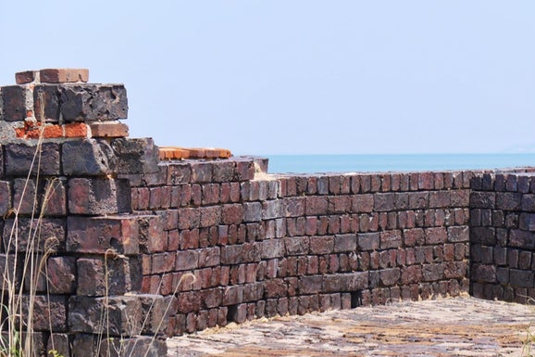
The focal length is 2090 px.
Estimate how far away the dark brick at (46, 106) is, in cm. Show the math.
Edges: (46, 84), (46, 122)
Physical span ≈ 20.5 cm
Span in the image = 122 - 84 = 38 px
Depth = focal length × physical span / span in the image = 2090 × 20.5 / 38 = 1127.5 cm
